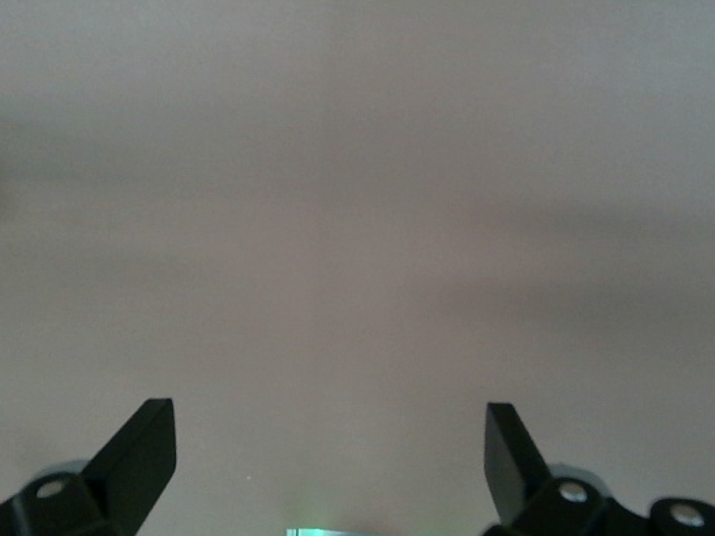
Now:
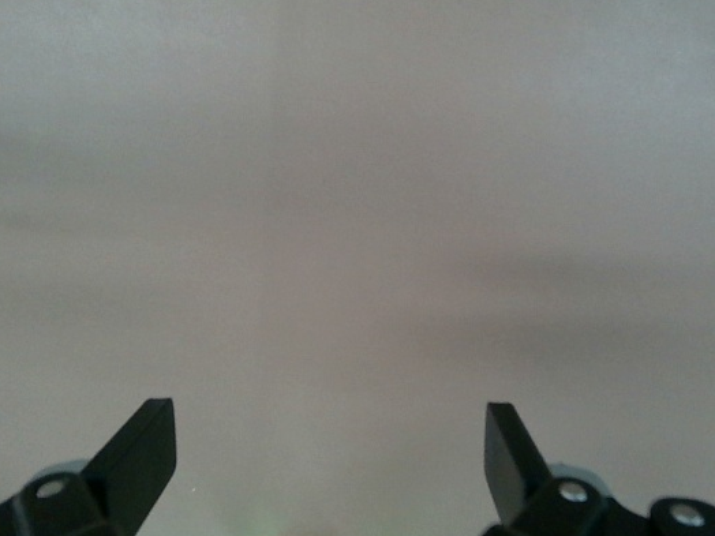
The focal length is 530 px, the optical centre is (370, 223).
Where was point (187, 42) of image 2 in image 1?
[235, 33]
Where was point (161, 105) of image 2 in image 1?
[210, 99]
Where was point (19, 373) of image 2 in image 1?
[79, 365]
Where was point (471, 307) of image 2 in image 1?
[530, 304]
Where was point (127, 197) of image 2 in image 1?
[178, 193]
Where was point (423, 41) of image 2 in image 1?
[484, 25]
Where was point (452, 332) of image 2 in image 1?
[510, 329]
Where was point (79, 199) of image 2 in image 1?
[131, 196]
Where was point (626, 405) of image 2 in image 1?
[692, 405]
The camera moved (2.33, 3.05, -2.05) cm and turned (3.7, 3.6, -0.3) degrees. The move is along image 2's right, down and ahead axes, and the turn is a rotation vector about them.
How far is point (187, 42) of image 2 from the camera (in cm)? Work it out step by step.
Match in image 1: (235, 33)
Lens distortion: small
Without the rotation = (235, 33) rotated by (-3.7, -3.6, 0.3) degrees = (203, 67)
Shift in y = 67 − 42 = 25 px
Pixels from centre = 67 − 223 = -156 px
Depth = (focal length × move down − pixels from centre × move ahead) / shift = (530 × 3.05 − (-156) × (-2.05)) / 25 = (1616.5 − 319.8) / 25 = 1296.7 / 25 = 51.9 cm
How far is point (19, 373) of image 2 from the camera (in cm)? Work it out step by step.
Match in image 1: (79, 365)
Lens distortion: small
Without the rotation = (79, 365) rotated by (-3.7, -3.6, 0.3) degrees = (27, 407)
Shift in y = 407 − 373 = 34 px
Pixels from centre = 407 − 223 = 184 px
Depth = (focal length × move down − pixels from centre × move ahead) / shift = (530 × 3.05 − 184 × (-2.05)) / 34 = (1616.5 − (-377.2)) / 34 = 1993.7 / 34 = 58.6 cm
